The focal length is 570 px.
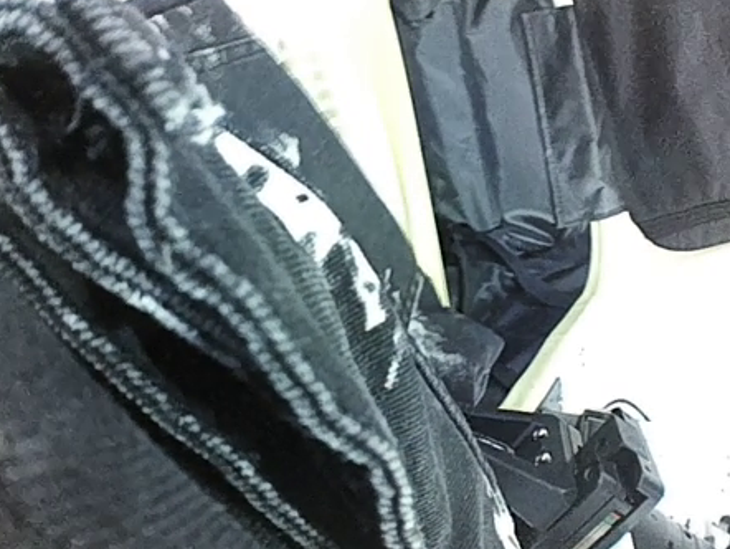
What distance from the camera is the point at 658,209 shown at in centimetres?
61.5

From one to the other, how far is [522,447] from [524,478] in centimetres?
2.9

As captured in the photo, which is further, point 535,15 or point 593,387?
point 593,387

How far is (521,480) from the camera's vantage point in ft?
0.692

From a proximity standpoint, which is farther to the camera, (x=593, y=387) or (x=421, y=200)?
(x=593, y=387)

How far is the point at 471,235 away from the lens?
524 mm

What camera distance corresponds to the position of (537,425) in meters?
0.246

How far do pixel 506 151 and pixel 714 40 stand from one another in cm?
27.5

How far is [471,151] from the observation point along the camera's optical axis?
55.1 cm

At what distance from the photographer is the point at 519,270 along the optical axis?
57.5cm

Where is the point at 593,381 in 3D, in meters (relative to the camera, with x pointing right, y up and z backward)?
(0.362, -0.168, -0.835)

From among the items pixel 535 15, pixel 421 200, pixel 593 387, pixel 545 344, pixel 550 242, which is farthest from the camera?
pixel 593 387

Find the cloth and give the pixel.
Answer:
(162, 377)

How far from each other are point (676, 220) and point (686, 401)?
1.007 ft

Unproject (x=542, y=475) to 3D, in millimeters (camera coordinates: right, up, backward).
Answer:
(72, -81, -210)

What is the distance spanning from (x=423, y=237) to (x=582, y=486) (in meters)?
0.154

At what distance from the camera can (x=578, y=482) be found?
208 mm

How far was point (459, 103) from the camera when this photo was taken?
53.7 cm
